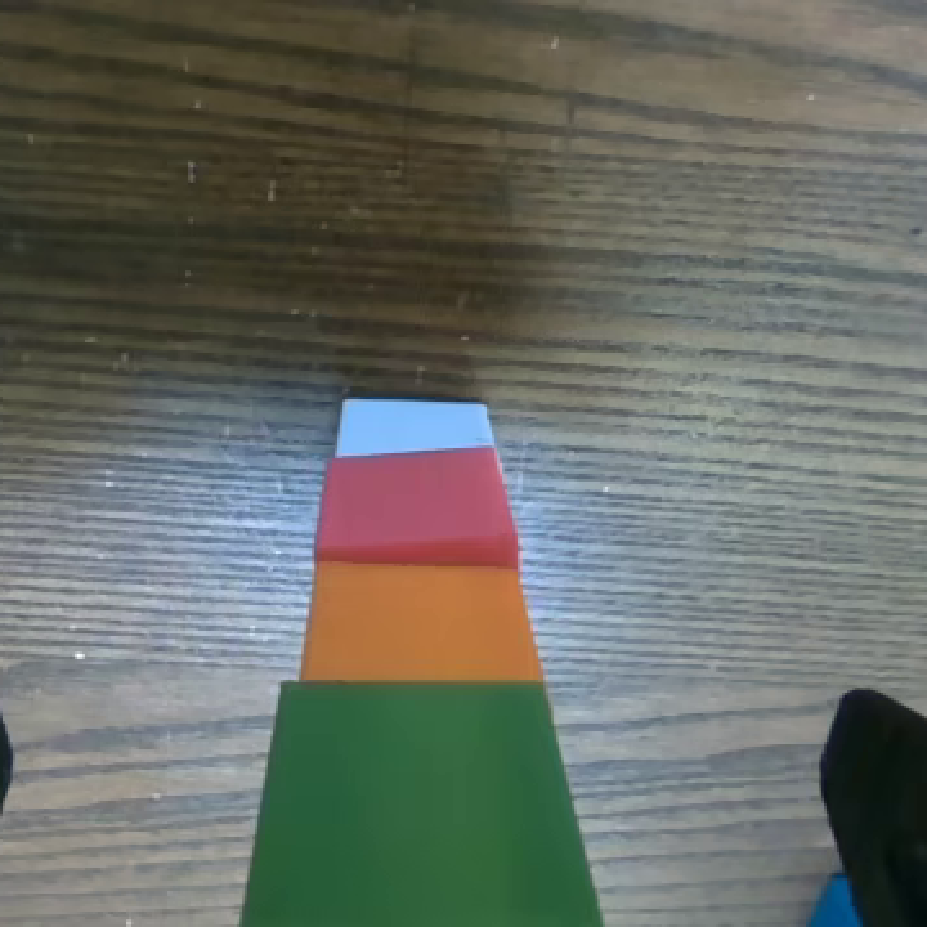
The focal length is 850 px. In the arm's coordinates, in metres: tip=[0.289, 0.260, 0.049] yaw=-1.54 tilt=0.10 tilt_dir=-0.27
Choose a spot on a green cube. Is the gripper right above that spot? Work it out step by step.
Green cube: at (415, 799)
Going straight down, the gripper lands at: (407, 498)
Error right in the image ≈ 0.000 m
Error up in the image ≈ 0.011 m, ignoring height (the point only appears below the landing spot because of the viewpoint)
Image right, in the arm's axes = (cos(yaw), sin(yaw)) = (cos(-1.54), sin(-1.54)) = (0.031, -1.000)
Image up, in the arm's axes = (-sin(yaw), cos(yaw)) = (1.000, 0.031)
Move = error right * image right + error up * image up = 0.000 * (0.031, -1.000) + 0.011 * (1.000, 0.031) = (0.011, 0.000) m
New position = tip + move = (0.289, 0.260) + (0.011, 0.000) = (0.300, 0.260) m
Length of the move = sqrt(0.011^2 + 0.000^2) = 0.011 m
Lined up (within 0.02 m)? 0.011 < 0.02, so yes
